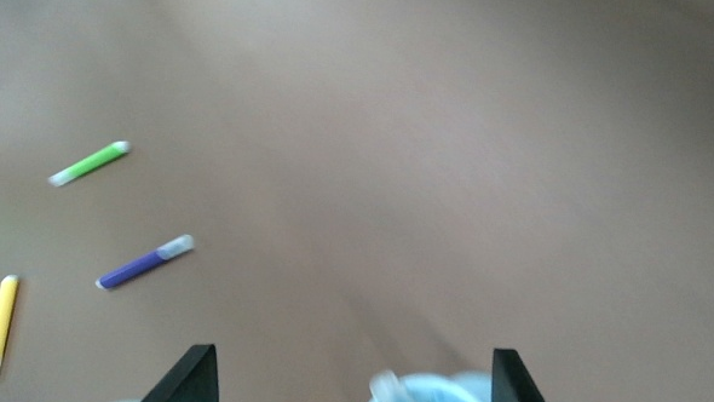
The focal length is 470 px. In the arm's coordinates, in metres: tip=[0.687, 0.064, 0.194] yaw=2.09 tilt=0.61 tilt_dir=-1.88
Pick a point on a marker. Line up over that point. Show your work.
Marker: at (178, 246)
Going straight down, the gripper lands at: (490, 348)
Error right in the picture ~ -0.315 m
Error up in the picture ~ 0.103 m
Picture right, in the arm's axes = (cos(yaw), sin(yaw)) = (cos(2.09), sin(2.09)) = (-0.496, 0.868)
Picture up, in the arm's axes = (-sin(yaw), cos(yaw)) = (-0.868, -0.496)
Move = error right * picture right + error up * picture up = -0.315 * (-0.496, 0.868) + 0.103 * (-0.868, -0.496) = (0.067, -0.325) m
New position = tip + move = (0.687, 0.064) + (0.067, -0.325) = (0.754, -0.261) m
Length of the move = sqrt(0.067**2 + (-0.325)**2) = 0.332 m
Already lined up (within 0.02 m)? 0.332 >= 0.02, so no
